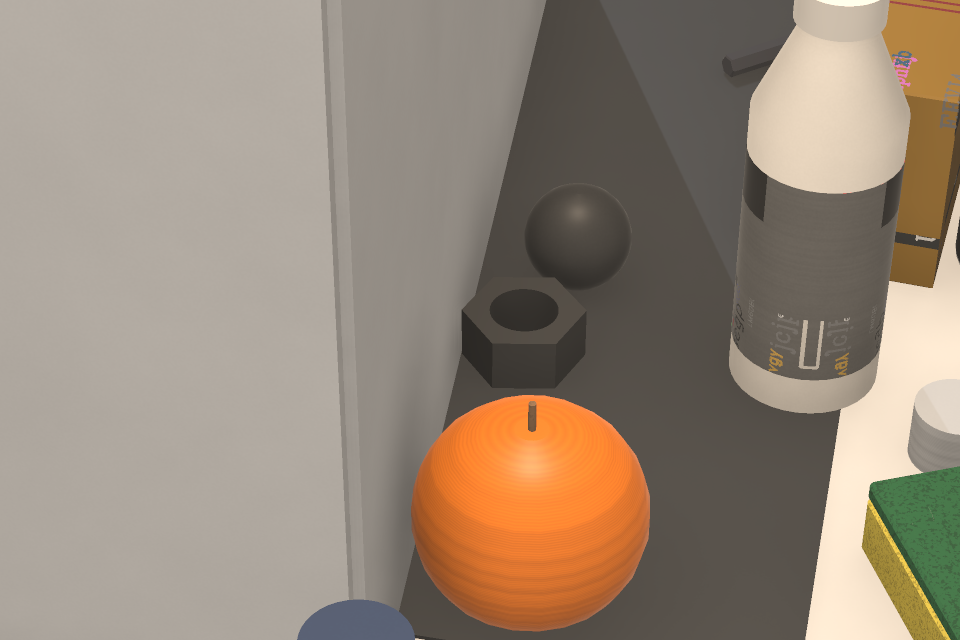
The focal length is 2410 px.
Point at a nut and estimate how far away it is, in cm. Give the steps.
Location: (523, 332)
Edges: (462, 333), (585, 333)
Apparent span = 585 − 462 = 123 px
Actual span ≈ 4.4 cm
Depth = focal length × actual span ÷ apparent span = 2410 × 4.4 ÷ 123 = 86.2 cm
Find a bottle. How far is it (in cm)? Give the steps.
Location: (819, 211)
Edges: (742, 197), (897, 211)
Apparent span = √((897 − 742)² + (211 − 197)²) = 156 px
Actual span ≈ 5.1 cm
Depth = focal length × actual span ÷ apparent span = 2410 × 5.1 ÷ 156 = 78.8 cm
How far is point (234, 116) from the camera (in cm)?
58.7
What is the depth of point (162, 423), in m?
0.65
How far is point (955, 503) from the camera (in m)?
0.76
